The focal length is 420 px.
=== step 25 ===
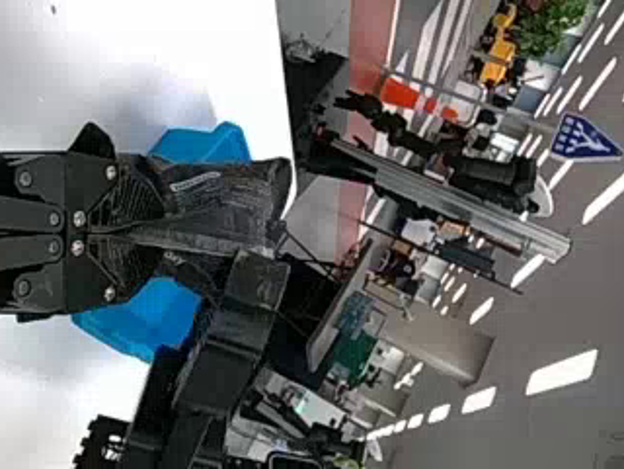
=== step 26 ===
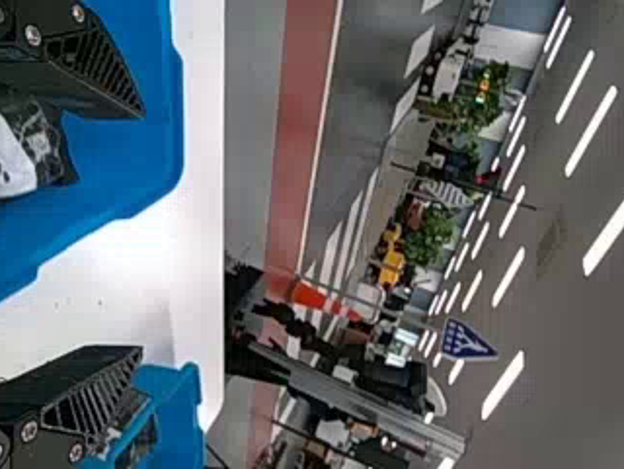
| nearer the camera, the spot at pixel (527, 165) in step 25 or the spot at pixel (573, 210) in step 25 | the spot at pixel (527, 165) in step 25 |
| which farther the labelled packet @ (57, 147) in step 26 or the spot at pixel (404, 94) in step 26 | the spot at pixel (404, 94) in step 26 |
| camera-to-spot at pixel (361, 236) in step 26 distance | 7.60 m |
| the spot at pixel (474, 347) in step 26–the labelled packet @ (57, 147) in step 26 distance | 3.99 m |
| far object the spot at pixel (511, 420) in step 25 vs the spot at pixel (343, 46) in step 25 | the spot at pixel (511, 420) in step 25 |
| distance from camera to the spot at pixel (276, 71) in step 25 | 0.58 m |
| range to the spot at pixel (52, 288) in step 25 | 0.14 m |
